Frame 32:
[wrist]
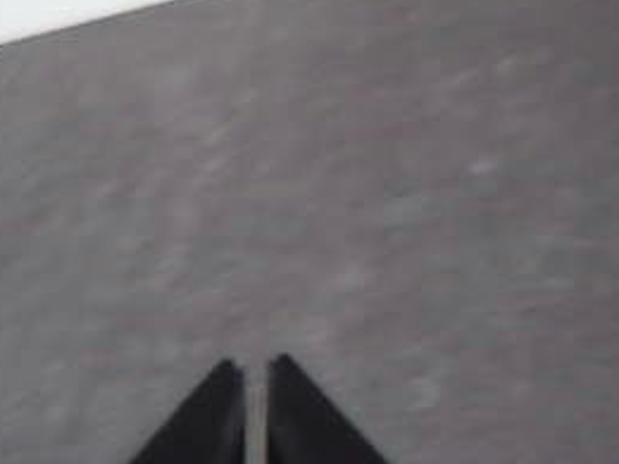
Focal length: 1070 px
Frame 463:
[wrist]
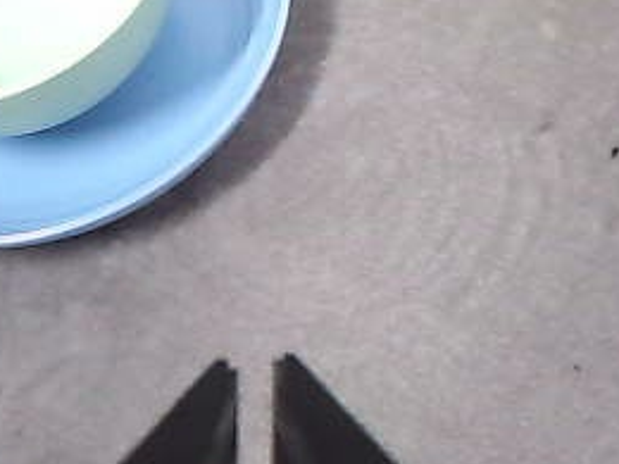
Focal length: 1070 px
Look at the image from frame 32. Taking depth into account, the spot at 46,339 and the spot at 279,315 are 12 cm apart.
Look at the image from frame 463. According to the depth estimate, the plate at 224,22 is 41 cm from the camera.
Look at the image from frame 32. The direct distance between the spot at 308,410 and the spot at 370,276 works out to 38 cm.
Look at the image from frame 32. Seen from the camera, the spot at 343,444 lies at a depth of 10 cm.
